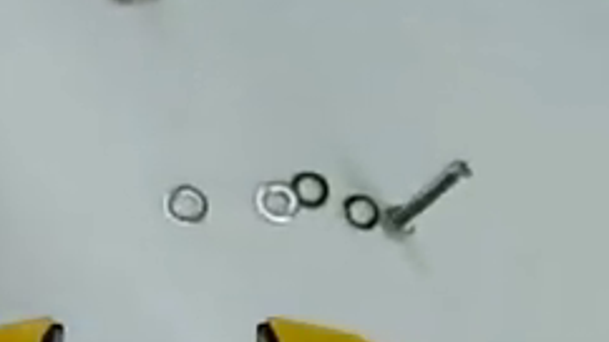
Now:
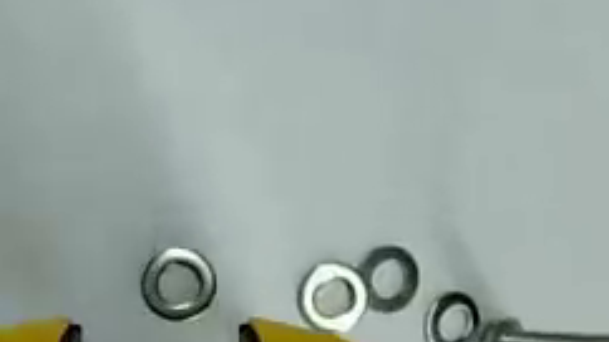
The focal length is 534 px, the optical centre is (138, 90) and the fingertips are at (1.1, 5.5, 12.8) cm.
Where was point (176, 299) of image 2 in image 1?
[184, 210]
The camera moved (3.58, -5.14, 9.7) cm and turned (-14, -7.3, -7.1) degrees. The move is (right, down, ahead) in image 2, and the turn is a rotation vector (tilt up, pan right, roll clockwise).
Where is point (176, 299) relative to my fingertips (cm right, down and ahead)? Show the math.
Match in image 1: (184, 210)
Lens distortion: small
Without the rotation = (184, 210) rotated by (14, 7.3, 7.1) degrees = (245, 88)
Parallax in y = 88 - 299 = -211 px
Pixels from centre = 88 - 90 = -2 px
Depth = (focal length * move down - pixels from centre * move ahead) / parallax = (534 * (-5.14) - (-2) * 9.7) / (-211) = (-2744.76 - (-19.4)) / (-211) = -2725.36 / (-211) = 12.9 cm
Right of the camera ~ 1.0 cm
Down from the camera ~ 5.4 cm
Offset = (right, down, depth) - fingertips = (1.0, 5.4, 12.9) - (1.1, 5.5, 12.8) = (-0.1, -0.1, 0.1) cm
Between the fingers? yes
